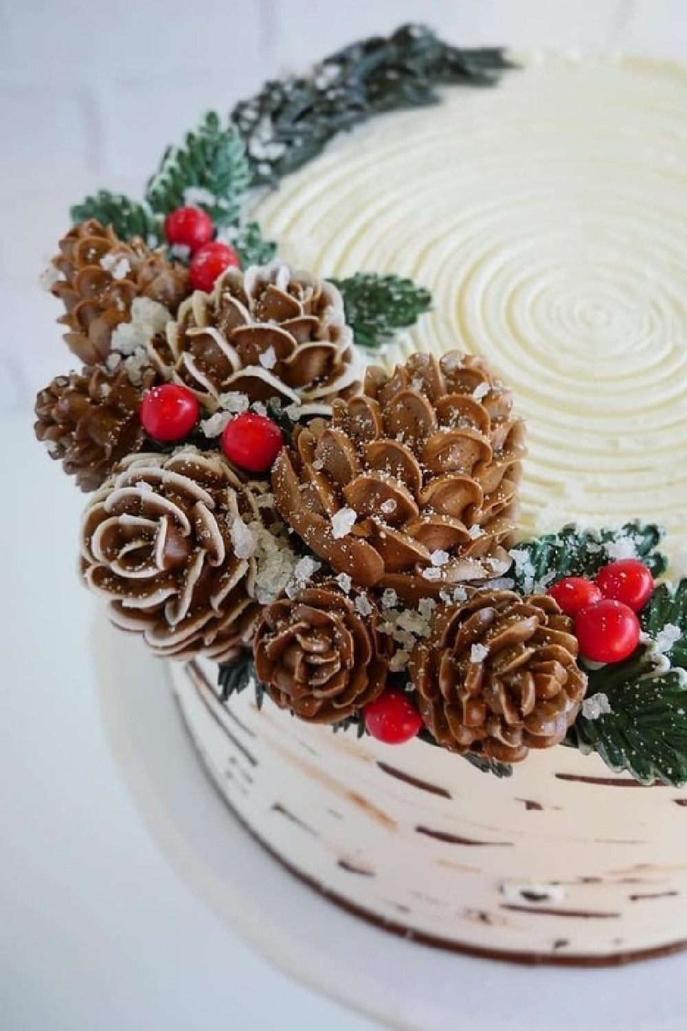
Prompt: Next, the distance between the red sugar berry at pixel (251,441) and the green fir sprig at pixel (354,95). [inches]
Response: 7.1 inches

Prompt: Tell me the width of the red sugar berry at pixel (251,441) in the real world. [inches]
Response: 0.5 inches

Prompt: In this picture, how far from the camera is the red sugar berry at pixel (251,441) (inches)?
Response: 13.7 inches

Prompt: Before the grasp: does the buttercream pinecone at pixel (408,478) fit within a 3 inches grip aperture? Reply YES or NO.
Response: YES

